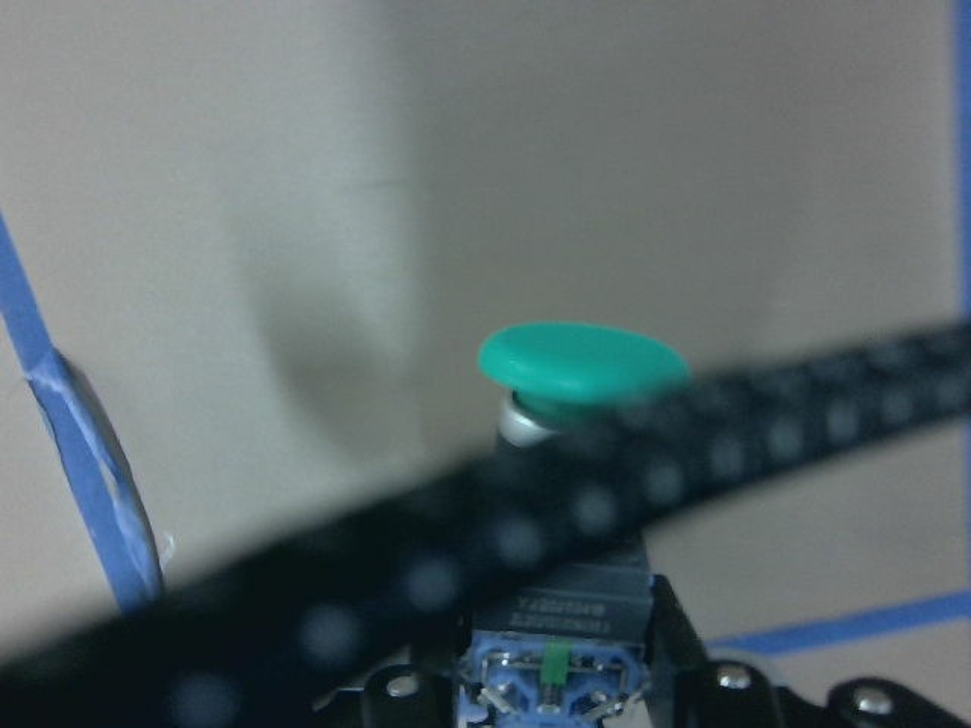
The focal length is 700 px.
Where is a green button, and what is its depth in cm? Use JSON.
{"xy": [568, 370], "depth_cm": 14.0}
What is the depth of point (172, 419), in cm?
18.7
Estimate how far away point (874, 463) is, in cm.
19.4
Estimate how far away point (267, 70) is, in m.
0.165
